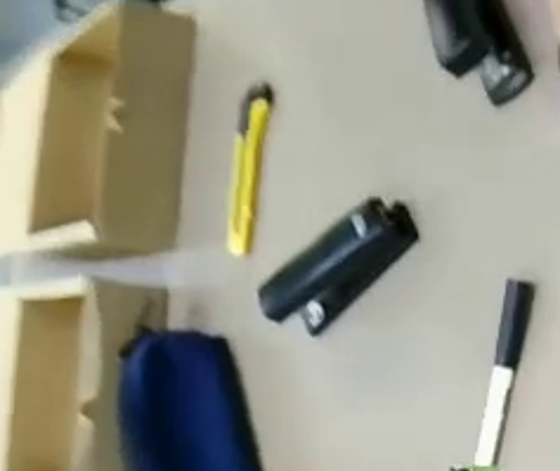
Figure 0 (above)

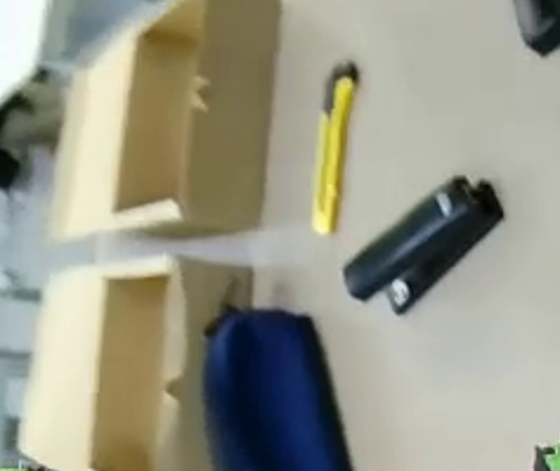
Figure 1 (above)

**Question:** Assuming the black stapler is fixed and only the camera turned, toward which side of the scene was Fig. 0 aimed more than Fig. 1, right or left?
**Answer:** right

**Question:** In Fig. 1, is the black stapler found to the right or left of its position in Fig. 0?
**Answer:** right

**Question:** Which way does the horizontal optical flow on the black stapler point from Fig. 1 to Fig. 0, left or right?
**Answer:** left

